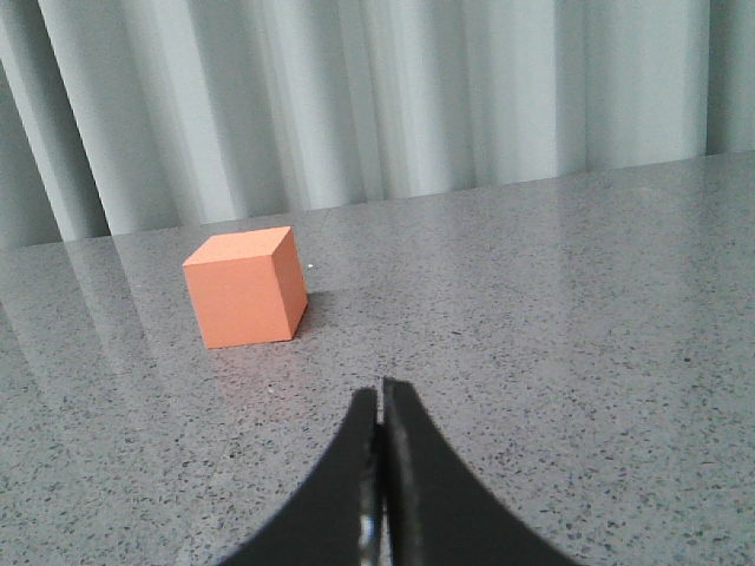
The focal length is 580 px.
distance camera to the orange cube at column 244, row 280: 37.8 centimetres.
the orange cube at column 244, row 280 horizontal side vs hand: Left.
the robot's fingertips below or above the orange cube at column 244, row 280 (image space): Below.
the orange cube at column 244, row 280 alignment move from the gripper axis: 8.9 centimetres left; 6.8 centimetres down.
